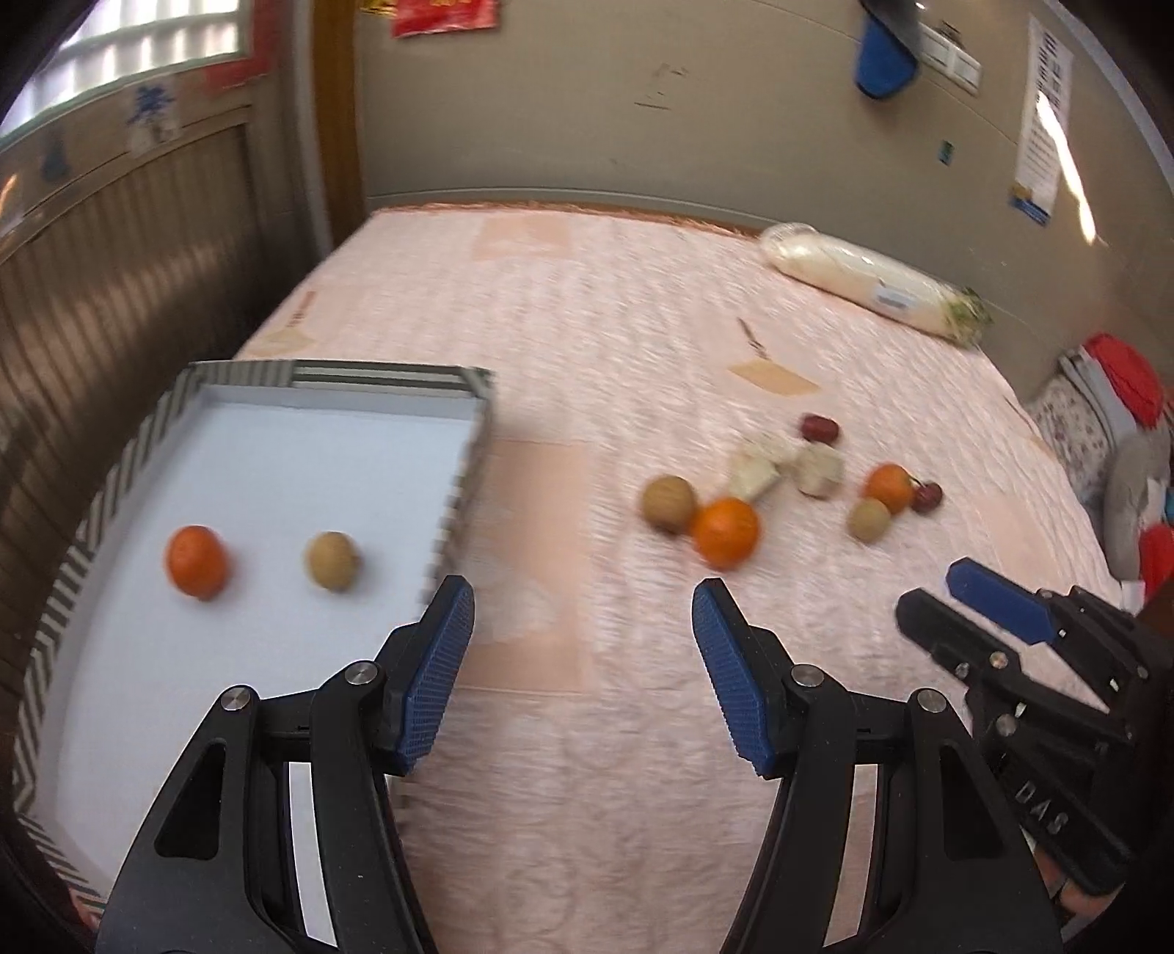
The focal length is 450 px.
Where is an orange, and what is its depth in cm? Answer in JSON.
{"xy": [723, 528], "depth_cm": 18.9}
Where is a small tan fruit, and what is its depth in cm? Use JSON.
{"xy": [870, 518], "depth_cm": 21.1}
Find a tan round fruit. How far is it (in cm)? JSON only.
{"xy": [332, 555], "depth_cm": 16.5}
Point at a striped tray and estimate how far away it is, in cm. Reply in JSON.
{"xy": [263, 452], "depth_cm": 22.0}
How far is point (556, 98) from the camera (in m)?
0.499
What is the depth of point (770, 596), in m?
0.196
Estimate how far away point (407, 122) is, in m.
0.510
